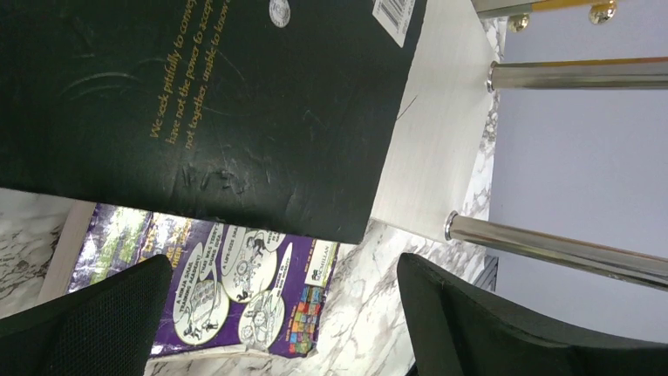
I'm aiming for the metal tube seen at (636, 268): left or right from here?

With respect to the fingers, the metal tube seen at (636, 268) is located on the right.

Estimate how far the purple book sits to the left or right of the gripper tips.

The left/right displacement of the purple book relative to the tool tip is 0.025 metres to the left.

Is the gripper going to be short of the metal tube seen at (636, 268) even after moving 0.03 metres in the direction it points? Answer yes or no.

yes

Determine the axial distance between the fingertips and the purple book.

The approach depth from the fingertips to the purple book is about 0.046 metres.

